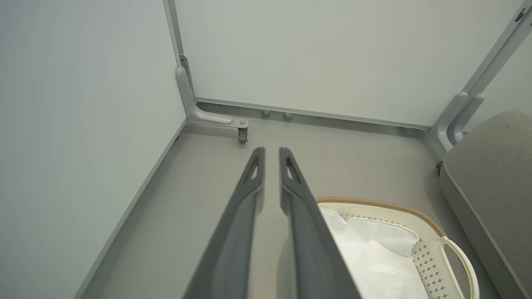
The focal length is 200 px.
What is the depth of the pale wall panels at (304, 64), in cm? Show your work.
Real size ≈ 92.7 cm
Edges: (189, 64), (480, 64)
Size in pixels = 480 - 189 = 291 px
Distance = focal length * real size / size in pixels = 200 * 92.7 / 291 = 63.7 cm
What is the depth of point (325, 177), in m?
0.643
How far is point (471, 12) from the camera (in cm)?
50.7
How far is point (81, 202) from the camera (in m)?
0.313
